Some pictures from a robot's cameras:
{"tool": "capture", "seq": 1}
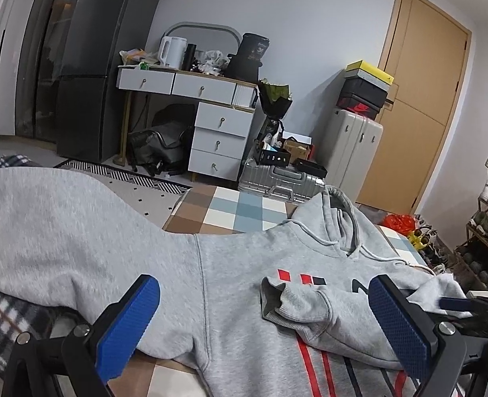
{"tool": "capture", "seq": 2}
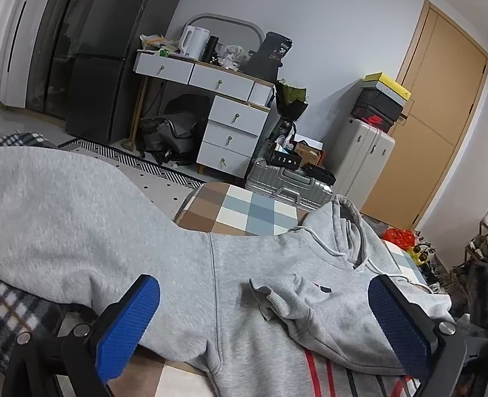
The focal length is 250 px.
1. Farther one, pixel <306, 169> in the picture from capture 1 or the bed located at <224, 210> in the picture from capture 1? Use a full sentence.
When pixel <306, 169> in the picture from capture 1 and the bed located at <224, 210> in the picture from capture 1 are compared by camera distance, the farther is pixel <306, 169> in the picture from capture 1.
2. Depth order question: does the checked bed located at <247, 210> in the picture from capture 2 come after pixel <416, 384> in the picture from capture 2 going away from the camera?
yes
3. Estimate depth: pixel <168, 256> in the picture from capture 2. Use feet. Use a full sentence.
The distance between the lens and pixel <168, 256> in the picture from capture 2 is 0.9 ft.
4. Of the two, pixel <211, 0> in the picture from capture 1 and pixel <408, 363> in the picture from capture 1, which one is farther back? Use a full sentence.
Ranking pixel <211, 0> in the picture from capture 1 and pixel <408, 363> in the picture from capture 1 by depth, the farther comes out as pixel <211, 0> in the picture from capture 1.
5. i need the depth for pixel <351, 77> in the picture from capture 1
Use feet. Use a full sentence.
Pixel <351, 77> in the picture from capture 1 is at a depth of 4.4 ft.
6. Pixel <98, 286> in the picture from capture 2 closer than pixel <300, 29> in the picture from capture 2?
yes
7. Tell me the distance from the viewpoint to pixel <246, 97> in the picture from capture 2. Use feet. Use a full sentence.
The camera is separated from pixel <246, 97> in the picture from capture 2 by 4.3 ft.
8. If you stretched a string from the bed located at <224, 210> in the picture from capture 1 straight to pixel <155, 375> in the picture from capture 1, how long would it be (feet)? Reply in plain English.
Straight-line distance, the bed located at <224, 210> in the picture from capture 1 to pixel <155, 375> in the picture from capture 1: 1.1 ft.
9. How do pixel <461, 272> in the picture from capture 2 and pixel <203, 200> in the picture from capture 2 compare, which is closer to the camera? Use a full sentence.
Of pixel <461, 272> in the picture from capture 2 and pixel <203, 200> in the picture from capture 2, the camera is closer to pixel <203, 200> in the picture from capture 2.
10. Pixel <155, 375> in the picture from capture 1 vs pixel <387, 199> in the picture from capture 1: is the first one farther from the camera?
no
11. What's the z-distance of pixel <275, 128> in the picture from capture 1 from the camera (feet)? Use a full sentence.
Pixel <275, 128> in the picture from capture 1 sits 5.1 ft from the camera.
